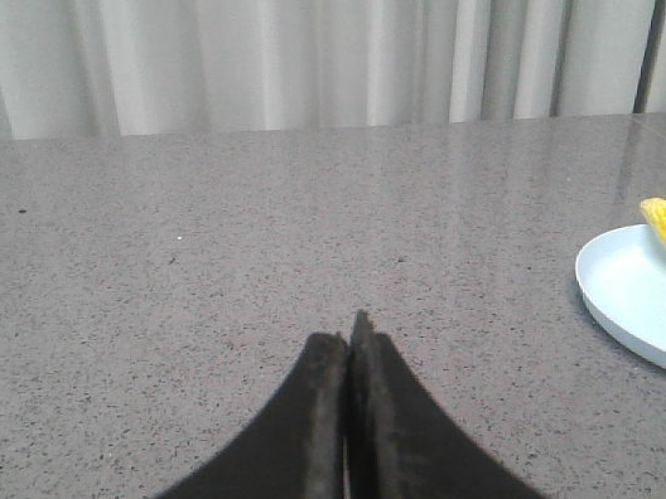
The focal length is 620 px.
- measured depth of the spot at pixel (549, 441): 322 mm.
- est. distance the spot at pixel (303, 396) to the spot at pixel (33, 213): 560 mm.
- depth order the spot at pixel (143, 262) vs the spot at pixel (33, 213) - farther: The spot at pixel (33, 213).
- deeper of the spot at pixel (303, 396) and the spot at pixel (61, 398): The spot at pixel (61, 398).
